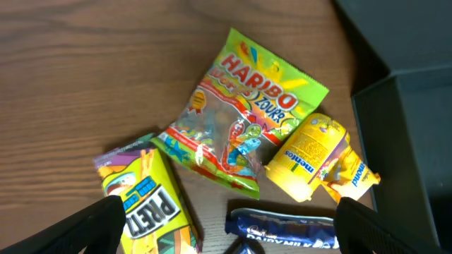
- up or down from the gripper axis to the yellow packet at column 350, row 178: down
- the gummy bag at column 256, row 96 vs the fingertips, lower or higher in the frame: higher
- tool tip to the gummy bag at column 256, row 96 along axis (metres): 0.19
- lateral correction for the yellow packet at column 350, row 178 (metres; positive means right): 0.14
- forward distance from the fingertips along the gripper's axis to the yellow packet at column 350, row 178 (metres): 0.13
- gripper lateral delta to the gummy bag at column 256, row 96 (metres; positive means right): 0.03
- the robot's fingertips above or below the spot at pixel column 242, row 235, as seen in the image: above
